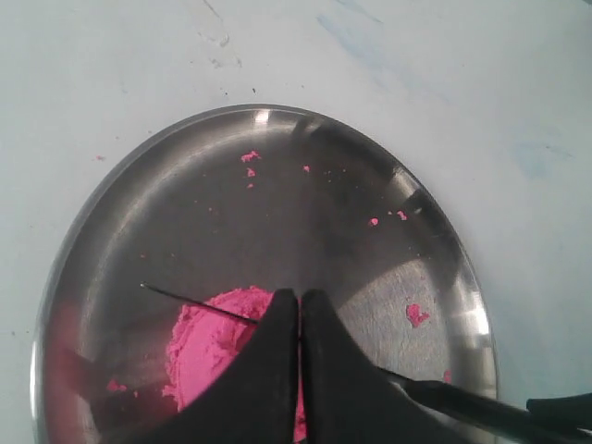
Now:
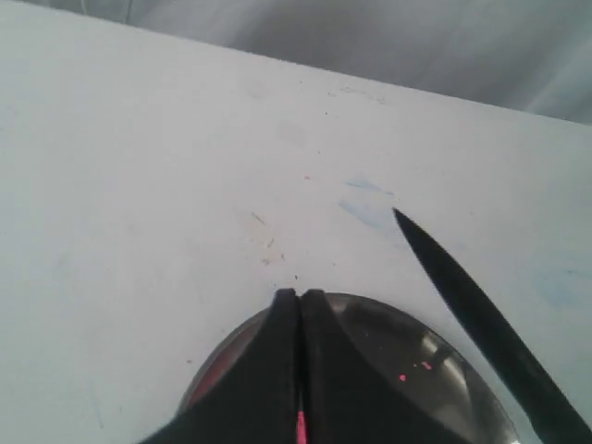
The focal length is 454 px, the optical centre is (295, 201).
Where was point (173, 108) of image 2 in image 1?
out of view
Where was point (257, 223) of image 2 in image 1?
[208, 13]
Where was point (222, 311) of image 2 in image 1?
[151, 110]
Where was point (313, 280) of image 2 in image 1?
[274, 97]
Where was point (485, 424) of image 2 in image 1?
[453, 281]
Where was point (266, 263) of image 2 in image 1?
[217, 65]
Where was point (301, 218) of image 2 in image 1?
[267, 22]
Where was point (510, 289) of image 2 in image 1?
[494, 152]
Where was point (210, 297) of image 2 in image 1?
[134, 90]
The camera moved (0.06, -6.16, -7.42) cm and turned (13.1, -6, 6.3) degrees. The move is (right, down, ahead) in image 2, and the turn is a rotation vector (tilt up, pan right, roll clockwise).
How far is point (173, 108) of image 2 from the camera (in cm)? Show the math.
Same point in image 1: out of view, so can't triangulate
Depth by eye ≈ 41.9 cm
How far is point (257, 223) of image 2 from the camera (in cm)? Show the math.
Same point in image 1: (208, 13)
Lens distortion: small
Corrected for the turn = (208, 13) rotated by (-13.1, 6, -6.3) degrees = (247, 135)
Disparity in y = 135 - 223 = -88 px
Pixels from centre = 135 - 201 = -66 px
Depth = (focal length × move down - pixels from centre × move ahead) / disparity = (454 × (-6.16) - (-66) × (-7.42)) / (-88) = (-2796.64 - 489.72) / (-88) = -3286.36 / (-88) = 37.3 cm
